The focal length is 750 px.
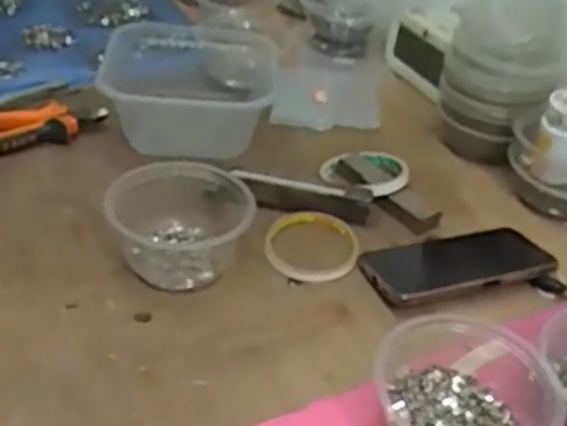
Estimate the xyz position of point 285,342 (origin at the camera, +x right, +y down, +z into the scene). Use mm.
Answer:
(2, 96, 557)

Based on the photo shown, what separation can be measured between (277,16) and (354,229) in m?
0.429

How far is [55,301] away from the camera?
0.571 m

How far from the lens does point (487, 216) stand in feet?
2.282

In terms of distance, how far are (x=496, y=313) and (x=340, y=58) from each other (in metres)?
0.475

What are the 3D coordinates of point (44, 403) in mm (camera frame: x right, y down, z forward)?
(-157, 125, 504)

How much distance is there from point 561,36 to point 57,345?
54.5 centimetres

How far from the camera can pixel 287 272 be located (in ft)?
2.033

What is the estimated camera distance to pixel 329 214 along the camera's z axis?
67.1cm

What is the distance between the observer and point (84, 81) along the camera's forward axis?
0.769 m

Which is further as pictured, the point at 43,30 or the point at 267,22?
the point at 267,22

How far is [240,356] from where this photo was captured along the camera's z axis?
548 mm

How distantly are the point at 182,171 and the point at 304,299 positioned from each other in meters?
0.144

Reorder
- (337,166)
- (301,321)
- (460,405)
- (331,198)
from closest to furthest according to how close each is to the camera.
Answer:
(460,405) < (301,321) < (331,198) < (337,166)

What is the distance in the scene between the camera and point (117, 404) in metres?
0.505

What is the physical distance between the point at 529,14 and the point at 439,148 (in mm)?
162

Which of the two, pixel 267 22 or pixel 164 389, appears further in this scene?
pixel 267 22

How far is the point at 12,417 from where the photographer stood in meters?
0.495

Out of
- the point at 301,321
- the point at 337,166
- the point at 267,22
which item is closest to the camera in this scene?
the point at 301,321

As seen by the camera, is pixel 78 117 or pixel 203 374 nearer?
pixel 203 374

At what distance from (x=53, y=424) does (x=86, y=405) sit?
0.023 metres

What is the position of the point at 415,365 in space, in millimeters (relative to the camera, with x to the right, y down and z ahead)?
(91, 105, 514)

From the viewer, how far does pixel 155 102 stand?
0.674 meters
